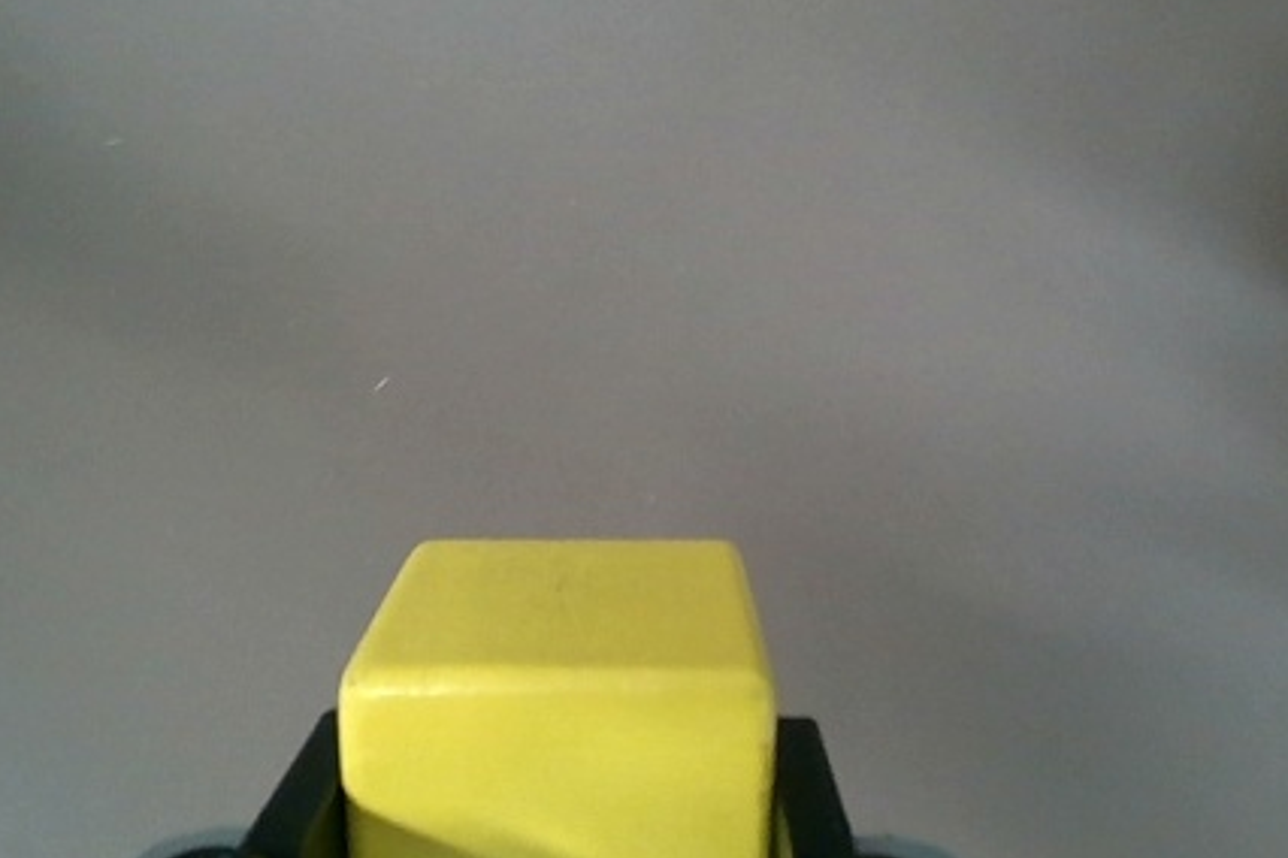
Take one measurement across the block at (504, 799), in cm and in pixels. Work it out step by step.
True size ≈ 5.1 cm
Edges: (346, 799), (778, 799)
Size in pixels = 778 - 346 = 432 px
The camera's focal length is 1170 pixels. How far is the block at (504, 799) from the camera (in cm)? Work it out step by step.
Distance from the camera = focal length · true size / size in pixels = 1170 · 5.1 / 432 = 13.8 cm
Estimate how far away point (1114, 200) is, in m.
0.41
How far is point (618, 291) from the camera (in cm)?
42.6
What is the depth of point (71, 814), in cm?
48.9
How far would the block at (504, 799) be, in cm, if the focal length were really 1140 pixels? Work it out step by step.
Distance from the camera = focal length · true size / size in pixels = 1140 · 5.1 / 432 = 13.5 cm
